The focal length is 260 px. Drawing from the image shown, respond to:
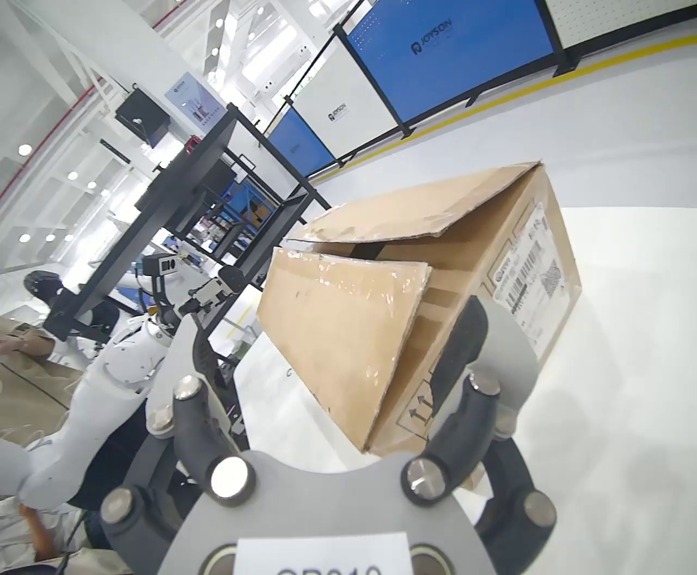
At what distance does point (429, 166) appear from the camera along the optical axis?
6.661 ft

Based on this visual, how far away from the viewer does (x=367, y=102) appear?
2770 mm

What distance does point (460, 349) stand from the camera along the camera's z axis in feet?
0.279

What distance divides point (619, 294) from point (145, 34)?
14.685 feet

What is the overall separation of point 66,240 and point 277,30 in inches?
190.98

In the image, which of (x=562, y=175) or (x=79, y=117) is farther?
(x=79, y=117)

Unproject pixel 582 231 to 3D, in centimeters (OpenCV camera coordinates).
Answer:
(29.2, -7.2, 29.5)

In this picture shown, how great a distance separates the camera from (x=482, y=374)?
0.072m

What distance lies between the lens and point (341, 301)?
0.733 ft

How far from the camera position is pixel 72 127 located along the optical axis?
11.707 feet

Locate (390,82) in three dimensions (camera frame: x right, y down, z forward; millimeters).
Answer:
(504, -2022, 2429)

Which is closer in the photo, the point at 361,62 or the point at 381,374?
the point at 381,374

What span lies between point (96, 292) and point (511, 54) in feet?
8.940

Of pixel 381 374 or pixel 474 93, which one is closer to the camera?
pixel 381 374

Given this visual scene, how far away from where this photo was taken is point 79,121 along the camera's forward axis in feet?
11.735

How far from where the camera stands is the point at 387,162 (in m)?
2.689

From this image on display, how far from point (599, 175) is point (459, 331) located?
1473 mm

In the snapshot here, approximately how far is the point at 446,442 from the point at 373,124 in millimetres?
3551

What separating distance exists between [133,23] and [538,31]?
12.877 feet

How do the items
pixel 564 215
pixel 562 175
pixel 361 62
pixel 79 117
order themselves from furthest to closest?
1. pixel 79 117
2. pixel 361 62
3. pixel 562 175
4. pixel 564 215

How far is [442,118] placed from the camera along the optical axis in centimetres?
241.4

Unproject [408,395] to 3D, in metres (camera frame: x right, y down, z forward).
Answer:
(0.045, 0.068, 0.170)

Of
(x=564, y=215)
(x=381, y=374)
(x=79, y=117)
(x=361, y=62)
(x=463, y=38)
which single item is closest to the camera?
(x=381, y=374)
